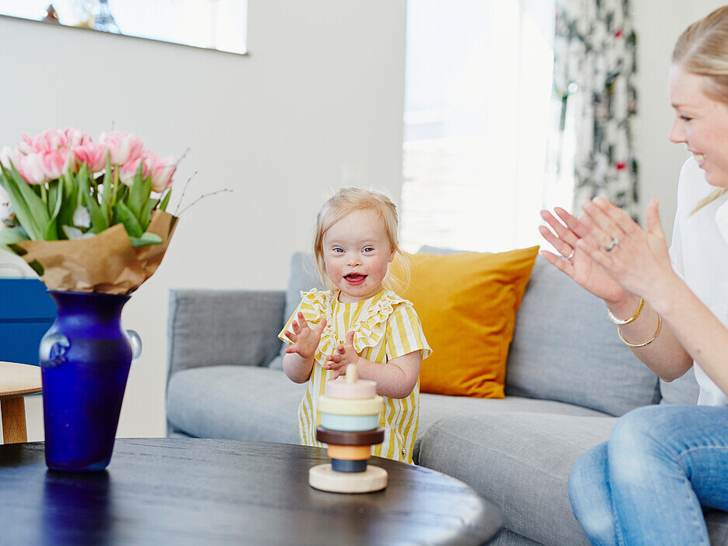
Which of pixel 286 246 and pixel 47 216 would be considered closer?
pixel 47 216

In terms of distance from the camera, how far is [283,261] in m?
3.47

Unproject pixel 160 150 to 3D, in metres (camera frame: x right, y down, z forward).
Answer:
(-0.79, -0.47, 3.15)

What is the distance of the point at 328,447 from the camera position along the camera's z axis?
97 centimetres

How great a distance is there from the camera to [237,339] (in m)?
2.63

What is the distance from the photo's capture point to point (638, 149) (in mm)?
4489

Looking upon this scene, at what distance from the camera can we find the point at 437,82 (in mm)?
4300

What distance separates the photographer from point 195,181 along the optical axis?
320cm

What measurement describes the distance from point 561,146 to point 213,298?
246cm

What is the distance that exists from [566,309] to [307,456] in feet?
3.81

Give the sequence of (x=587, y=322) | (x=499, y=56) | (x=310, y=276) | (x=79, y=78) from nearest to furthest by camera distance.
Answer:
(x=587, y=322), (x=310, y=276), (x=79, y=78), (x=499, y=56)

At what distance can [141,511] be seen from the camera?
2.92 feet

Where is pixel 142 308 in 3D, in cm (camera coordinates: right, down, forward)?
(-84, 14, 308)

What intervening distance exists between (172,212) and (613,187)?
244 cm

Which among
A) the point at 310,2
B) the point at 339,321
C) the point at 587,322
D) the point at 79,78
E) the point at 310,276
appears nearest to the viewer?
the point at 339,321

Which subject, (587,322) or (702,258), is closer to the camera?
(702,258)

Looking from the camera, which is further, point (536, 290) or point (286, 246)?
point (286, 246)

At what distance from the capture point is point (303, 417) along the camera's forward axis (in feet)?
5.28

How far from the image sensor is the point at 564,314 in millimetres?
2142

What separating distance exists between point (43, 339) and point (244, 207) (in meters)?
2.37

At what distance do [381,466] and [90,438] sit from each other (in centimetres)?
38

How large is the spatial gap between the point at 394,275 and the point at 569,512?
74cm

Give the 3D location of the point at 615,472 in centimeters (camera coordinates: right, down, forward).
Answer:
(34, 27, 110)
